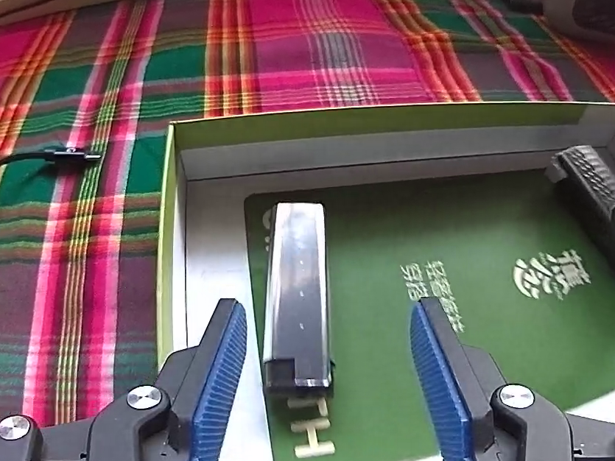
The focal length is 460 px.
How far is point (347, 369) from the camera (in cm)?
14.9
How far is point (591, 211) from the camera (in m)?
0.18
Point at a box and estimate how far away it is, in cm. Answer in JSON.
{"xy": [607, 127], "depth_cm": 21.8}
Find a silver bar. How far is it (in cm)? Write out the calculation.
Pixel: (297, 296)
Edges: (267, 300), (327, 298)
Apparent span = sqrt((327 - 267)^2 + (300 - 298)^2) = 60 px
Actual span: about 2.1 cm
Depth = focal length * actual span / apparent span = 460 * 2.1 / 60 = 16.1 cm
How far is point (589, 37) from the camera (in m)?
0.32
